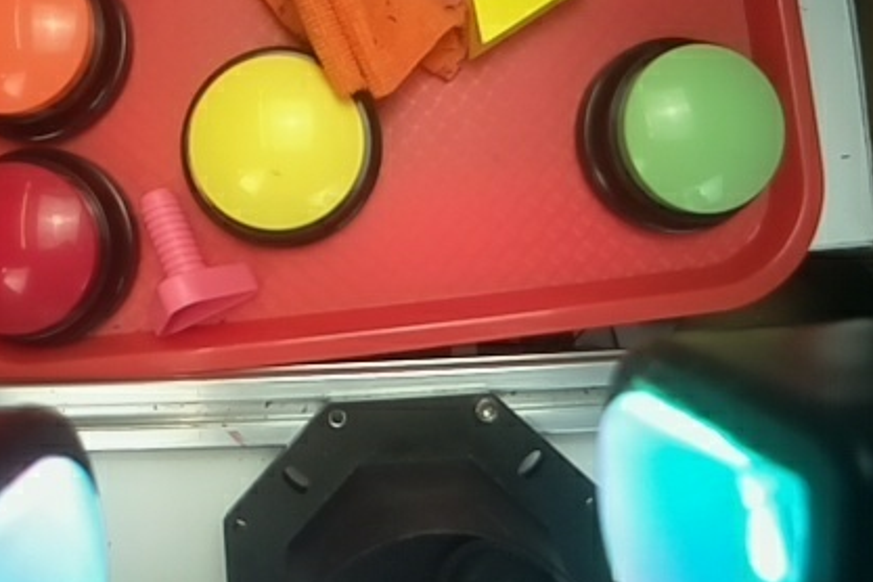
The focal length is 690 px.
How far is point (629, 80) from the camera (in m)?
0.29
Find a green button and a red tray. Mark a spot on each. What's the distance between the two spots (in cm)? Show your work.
Green button: at (700, 128), depth ≈ 27.7 cm
Red tray: at (482, 239), depth ≈ 31.0 cm
Gap in the image plane ≈ 9.6 cm
Depth gap = 31.0 − 27.7 = 3.3 cm
Distance = √(gap in the image plane² + depth gap²) = √(9.6² + 3.3²) = 10.2 cm
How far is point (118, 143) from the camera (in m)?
0.31
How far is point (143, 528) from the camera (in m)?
0.30
